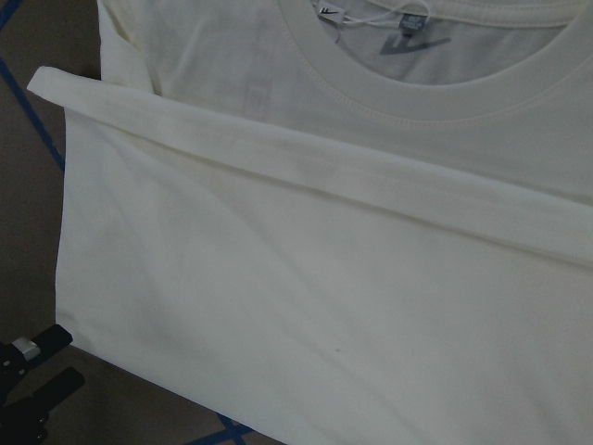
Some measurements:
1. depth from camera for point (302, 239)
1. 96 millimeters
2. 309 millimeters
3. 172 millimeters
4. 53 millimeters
2. 309 millimeters
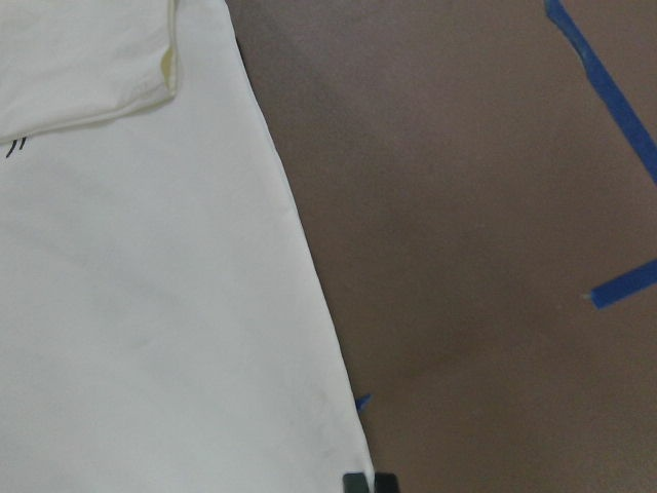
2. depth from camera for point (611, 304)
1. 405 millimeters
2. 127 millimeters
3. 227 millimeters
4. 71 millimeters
3. 227 millimeters
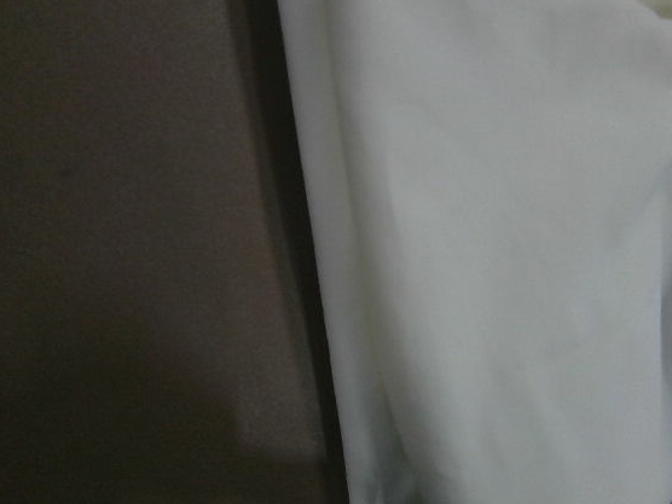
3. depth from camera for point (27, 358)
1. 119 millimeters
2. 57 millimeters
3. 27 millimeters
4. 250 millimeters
1. 119 millimeters
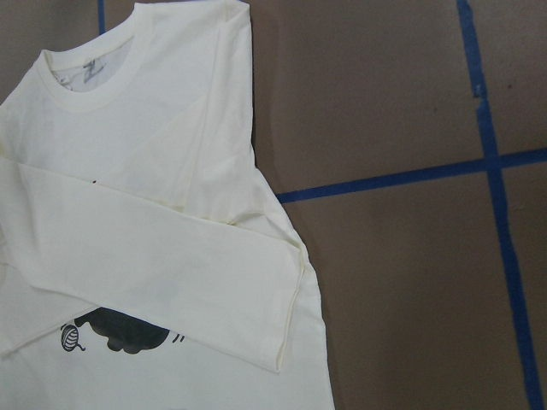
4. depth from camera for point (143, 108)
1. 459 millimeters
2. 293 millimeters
1. 459 millimeters
